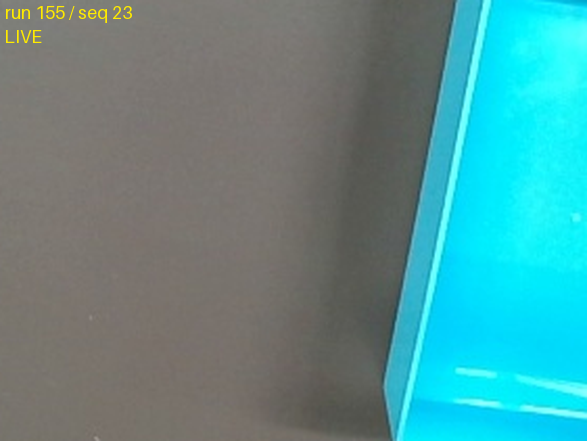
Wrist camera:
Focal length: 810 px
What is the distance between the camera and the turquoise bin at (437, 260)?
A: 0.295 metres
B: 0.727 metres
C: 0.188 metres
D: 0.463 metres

D

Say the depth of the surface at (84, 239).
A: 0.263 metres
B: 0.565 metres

B

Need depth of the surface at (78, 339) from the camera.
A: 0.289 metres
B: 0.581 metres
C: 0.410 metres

B

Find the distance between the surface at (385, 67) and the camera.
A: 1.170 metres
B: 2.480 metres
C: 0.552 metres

C

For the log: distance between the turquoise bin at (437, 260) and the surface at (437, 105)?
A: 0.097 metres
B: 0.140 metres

B

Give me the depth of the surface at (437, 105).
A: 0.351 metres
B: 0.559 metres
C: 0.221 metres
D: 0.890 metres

B

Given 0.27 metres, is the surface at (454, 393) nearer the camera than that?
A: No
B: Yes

A

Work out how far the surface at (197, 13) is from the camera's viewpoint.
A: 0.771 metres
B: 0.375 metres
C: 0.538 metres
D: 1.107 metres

C

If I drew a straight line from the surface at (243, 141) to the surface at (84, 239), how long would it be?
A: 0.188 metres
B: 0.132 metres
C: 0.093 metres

B

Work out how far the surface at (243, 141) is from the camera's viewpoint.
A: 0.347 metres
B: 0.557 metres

B

